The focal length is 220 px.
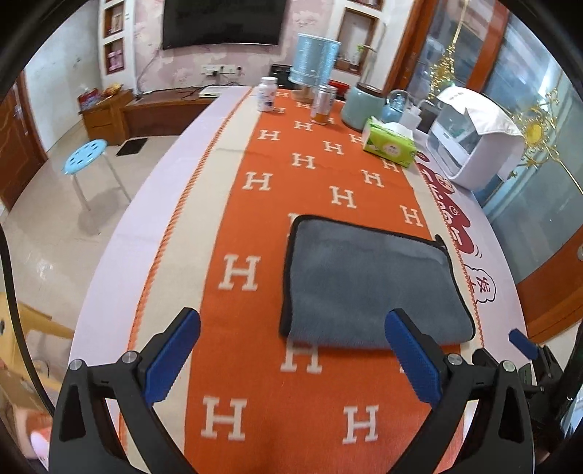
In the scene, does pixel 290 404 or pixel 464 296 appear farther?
pixel 464 296

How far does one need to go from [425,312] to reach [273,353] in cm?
20.9

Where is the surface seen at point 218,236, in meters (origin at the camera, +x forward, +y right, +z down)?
(0.294, -0.097, -0.015)

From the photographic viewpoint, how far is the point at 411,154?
46.7 centimetres

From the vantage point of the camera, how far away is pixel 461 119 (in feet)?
1.442

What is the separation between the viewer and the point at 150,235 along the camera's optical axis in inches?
10.80

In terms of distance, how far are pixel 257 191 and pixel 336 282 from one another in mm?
193

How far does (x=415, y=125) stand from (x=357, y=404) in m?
0.768

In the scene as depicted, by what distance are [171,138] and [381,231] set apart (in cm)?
205.4

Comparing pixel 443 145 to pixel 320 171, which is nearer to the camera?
pixel 320 171

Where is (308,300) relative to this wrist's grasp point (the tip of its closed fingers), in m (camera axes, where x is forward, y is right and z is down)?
(0.105, 0.019, 0.022)

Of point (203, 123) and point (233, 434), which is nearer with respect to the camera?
point (233, 434)

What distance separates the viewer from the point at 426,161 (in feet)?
1.894

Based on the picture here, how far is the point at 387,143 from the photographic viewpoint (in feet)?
1.533

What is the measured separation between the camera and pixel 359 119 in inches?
21.28

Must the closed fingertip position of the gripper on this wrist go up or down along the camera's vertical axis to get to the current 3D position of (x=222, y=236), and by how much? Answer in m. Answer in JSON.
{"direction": "up", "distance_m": 0.049}

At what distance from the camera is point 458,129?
46.2cm

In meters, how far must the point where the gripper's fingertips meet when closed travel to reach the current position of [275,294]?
0.134

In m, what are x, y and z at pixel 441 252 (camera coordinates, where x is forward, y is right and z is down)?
(0.336, 0.270, 0.009)

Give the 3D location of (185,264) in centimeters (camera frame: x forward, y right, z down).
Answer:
(26.1, -13.3, 2.2)

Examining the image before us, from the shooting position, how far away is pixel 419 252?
12.93 inches

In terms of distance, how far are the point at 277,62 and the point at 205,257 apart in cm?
204.5

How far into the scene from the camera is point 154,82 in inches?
58.39

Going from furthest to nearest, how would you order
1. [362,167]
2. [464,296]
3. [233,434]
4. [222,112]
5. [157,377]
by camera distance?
[222,112] → [362,167] → [464,296] → [233,434] → [157,377]

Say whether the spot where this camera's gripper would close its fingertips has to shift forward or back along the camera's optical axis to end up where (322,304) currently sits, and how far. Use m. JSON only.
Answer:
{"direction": "forward", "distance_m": 0.108}

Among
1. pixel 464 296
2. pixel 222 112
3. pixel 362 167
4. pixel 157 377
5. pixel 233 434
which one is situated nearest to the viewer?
pixel 157 377

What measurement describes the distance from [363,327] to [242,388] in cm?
14.6
